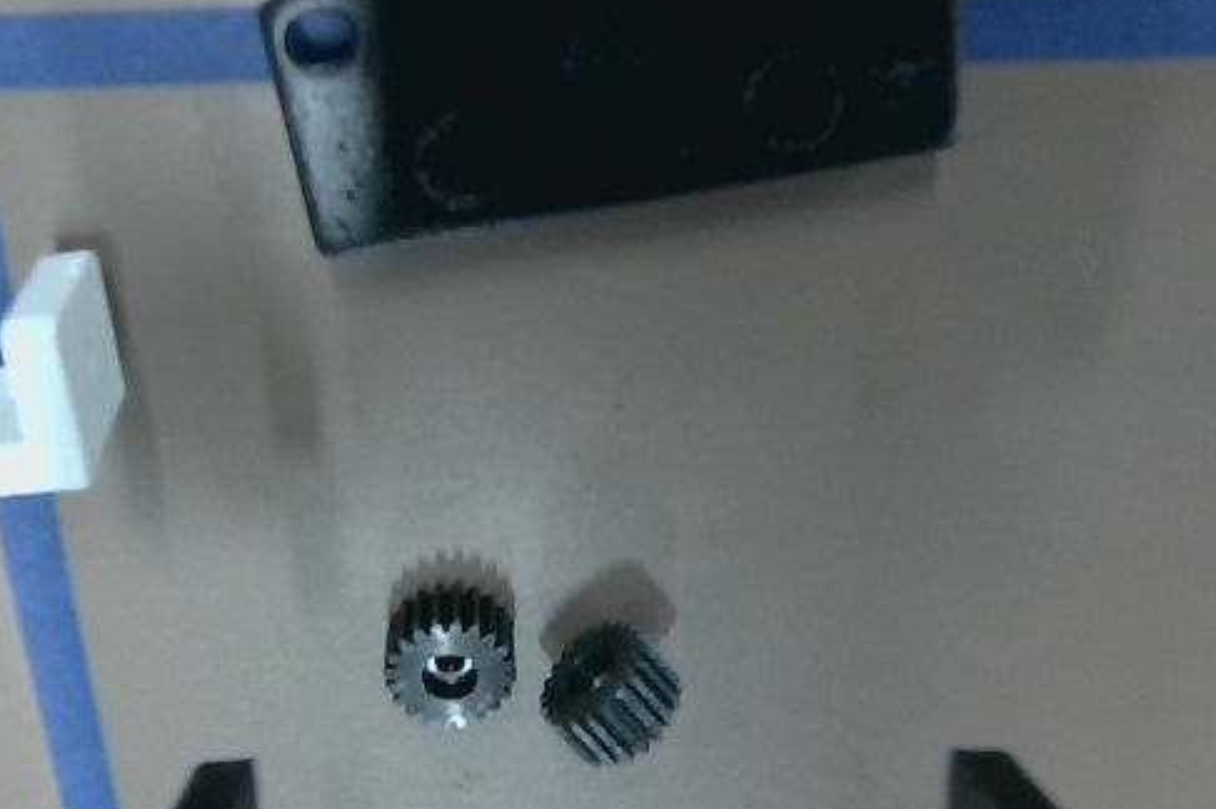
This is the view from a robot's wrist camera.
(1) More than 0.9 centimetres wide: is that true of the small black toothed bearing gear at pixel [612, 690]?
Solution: Yes.
